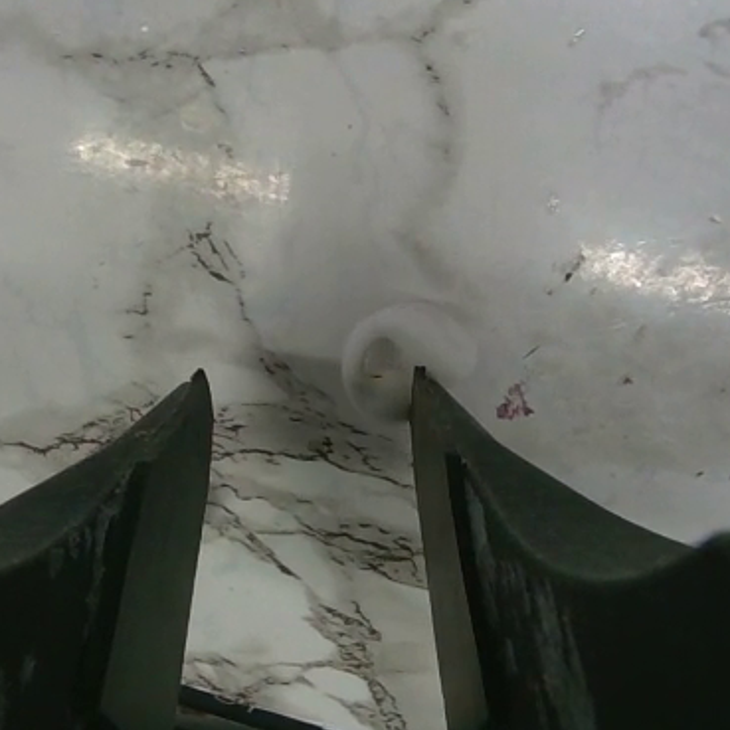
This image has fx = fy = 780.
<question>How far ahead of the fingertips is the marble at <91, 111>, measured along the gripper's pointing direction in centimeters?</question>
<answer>~4.5 cm</answer>
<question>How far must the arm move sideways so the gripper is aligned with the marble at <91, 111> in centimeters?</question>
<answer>4.2 cm left</answer>
